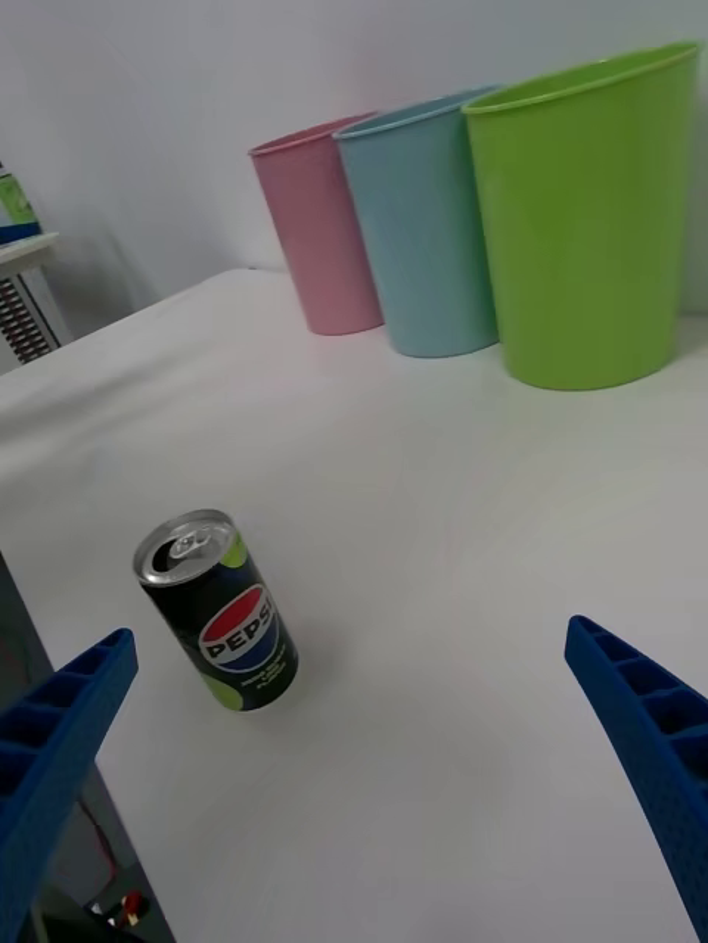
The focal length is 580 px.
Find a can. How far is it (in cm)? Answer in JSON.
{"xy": [219, 609], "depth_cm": 27.1}
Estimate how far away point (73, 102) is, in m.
1.352
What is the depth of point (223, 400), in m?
0.660
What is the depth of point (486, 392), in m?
0.525
